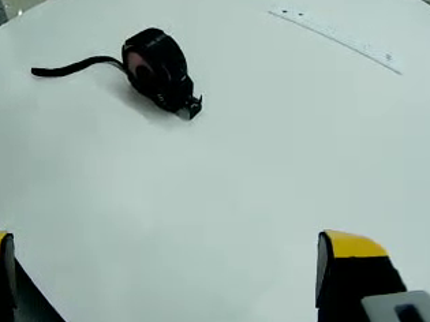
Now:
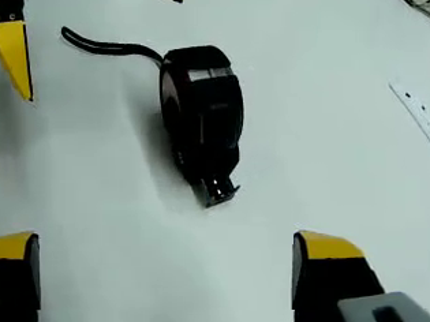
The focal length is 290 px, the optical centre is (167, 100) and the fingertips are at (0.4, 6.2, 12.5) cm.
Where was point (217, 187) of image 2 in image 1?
[189, 104]
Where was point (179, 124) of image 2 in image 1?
[152, 77]
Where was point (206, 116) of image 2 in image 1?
[166, 64]
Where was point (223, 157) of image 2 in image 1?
[184, 87]
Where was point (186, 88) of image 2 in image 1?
[148, 53]
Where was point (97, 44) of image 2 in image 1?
[63, 68]
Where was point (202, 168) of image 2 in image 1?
[176, 99]
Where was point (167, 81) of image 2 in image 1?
[132, 58]
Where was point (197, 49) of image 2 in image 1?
[142, 32]
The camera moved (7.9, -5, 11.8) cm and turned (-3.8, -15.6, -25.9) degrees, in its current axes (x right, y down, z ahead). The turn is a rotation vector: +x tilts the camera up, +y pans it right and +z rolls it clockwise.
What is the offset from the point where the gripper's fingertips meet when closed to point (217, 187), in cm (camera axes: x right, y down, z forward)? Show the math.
Match in image 1: (189, 104)
Lens distortion: small
Corrected for the turn = (189, 104) rotated by (3.8, 15.6, 25.9) degrees = (270, 113)
Parallax in y = 113 - 187 = -74 px
Pixels from centre = 113 - 100 = 13 px
Depth = (focal length × move down - pixels from centre × move ahead) / parallax = (290 × (-5) - 13 × 11.8) / (-74) = (-1450 - 153.4) / (-74) = -1603.4 / (-74) = 21.7 cm
Right of the camera ≈ 3.9 cm
Down from the camera ≈ 6.8 cm
Offset = (right, down, depth) - fingertips = (3.9, 6.8, 21.7) - (0.4, 6.2, 12.5) = (3.5, 0.6, 9.2) cm
Is that point where the fingertips would close? no
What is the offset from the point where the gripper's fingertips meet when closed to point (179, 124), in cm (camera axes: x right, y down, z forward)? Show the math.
Match in image 1: (152, 77)
Lens distortion: small
Corrected for the turn = (152, 77) rotated by (3.8, 15.6, 25.9) degrees = (246, 71)
Parallax in x = 246 - 179 = 67 px
Pixels from centre = 246 - 167 = 79 px
Depth = (focal length × move right - pixels from centre × move ahead) / parallax = (290 × 7.9 - 79 × 11.8) / 67 = (2291 - 932.2) / 67 = 1358.8 / 67 = 20.3 cm
Right of the camera = (x - centre x) × depth / focal length = (179 - 167) × 20.3 / 290 = 0.8 cm
Down from the camera = (y - centre y) × depth / focal length = (124 - 100) × 20.3 / 290 = 1.7 cm
Offset = (right, down, depth) - fingertips = (0.8, 1.7, 20.3) - (0.4, 6.2, 12.5) = (0.4, -4.5, 7.8) cm
Is that point where the fingertips would close? no
